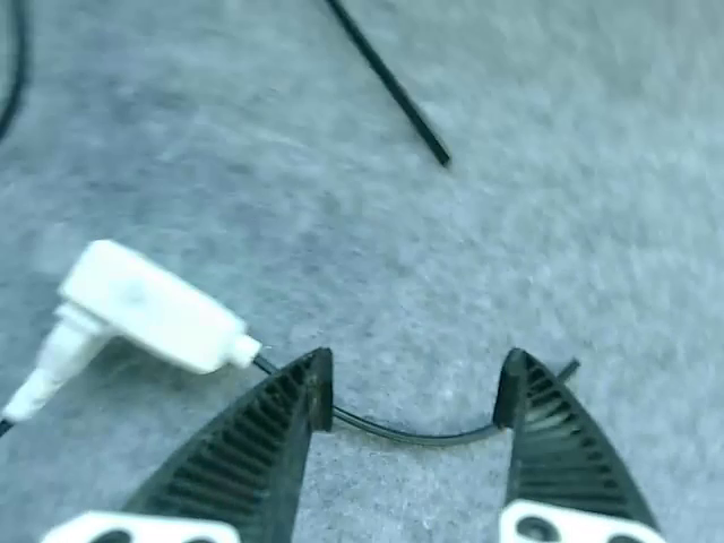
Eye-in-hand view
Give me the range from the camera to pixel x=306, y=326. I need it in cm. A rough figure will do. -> 18 centimetres
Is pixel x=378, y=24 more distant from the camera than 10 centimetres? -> yes
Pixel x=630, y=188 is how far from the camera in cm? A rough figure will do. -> 19 centimetres
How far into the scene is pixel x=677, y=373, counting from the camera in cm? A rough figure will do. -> 19 centimetres
